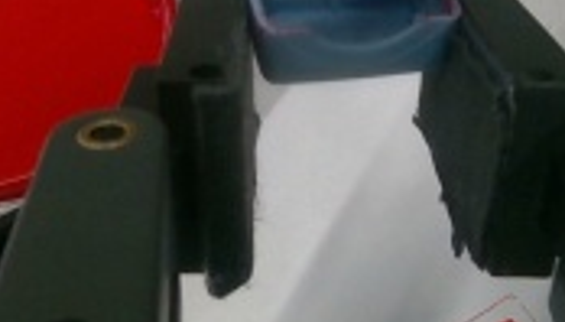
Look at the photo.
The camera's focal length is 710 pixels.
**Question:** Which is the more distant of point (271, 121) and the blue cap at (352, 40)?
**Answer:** The more distant is point (271, 121).

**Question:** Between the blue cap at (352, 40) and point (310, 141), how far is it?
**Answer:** Around 6.4 centimetres.

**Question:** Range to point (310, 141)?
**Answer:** Estimated at 15.6 centimetres.

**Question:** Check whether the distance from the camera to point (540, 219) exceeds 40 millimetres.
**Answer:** Yep.

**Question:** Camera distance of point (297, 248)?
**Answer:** Roughly 14.5 centimetres.

